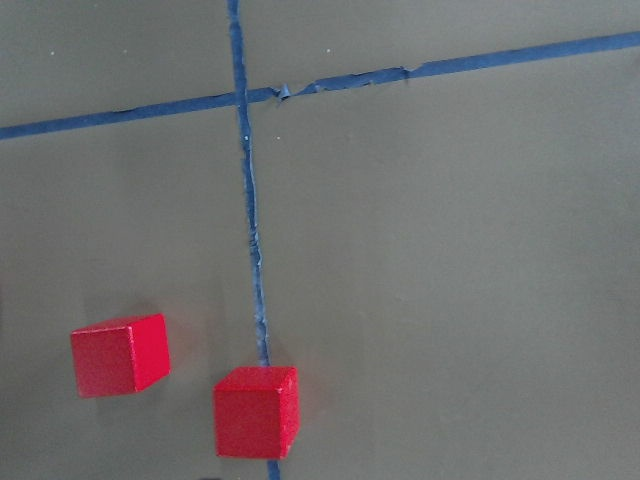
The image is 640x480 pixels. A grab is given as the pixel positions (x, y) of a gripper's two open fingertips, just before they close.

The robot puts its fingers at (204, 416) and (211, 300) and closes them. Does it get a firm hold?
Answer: No

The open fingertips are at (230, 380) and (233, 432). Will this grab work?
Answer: No

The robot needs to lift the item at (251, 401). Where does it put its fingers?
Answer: [[255, 465], [264, 347]]

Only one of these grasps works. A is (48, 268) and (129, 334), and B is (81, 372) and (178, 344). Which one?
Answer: B

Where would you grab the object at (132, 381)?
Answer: [[85, 320], [165, 392]]

